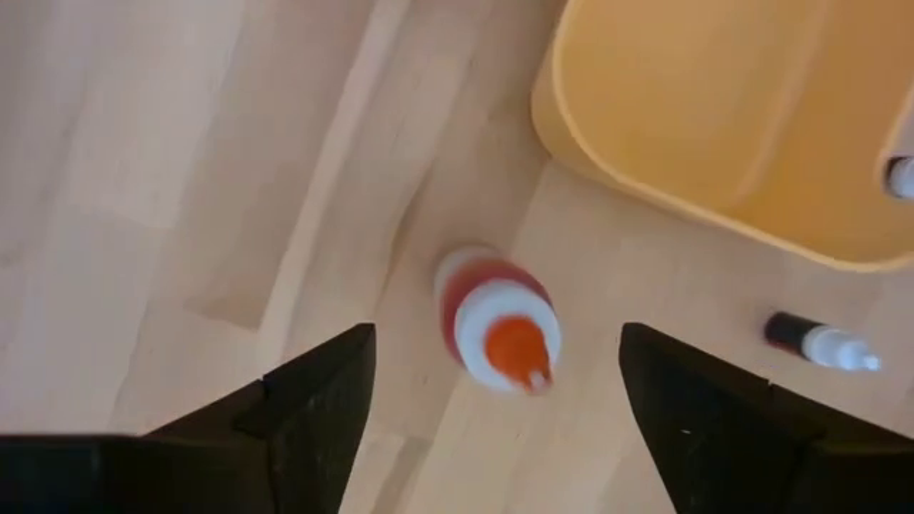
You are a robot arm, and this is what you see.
<question>Determine the axial distance between the fingertips and the small red-labelled bottle at (500, 321).</question>
<answer>0.9 cm</answer>
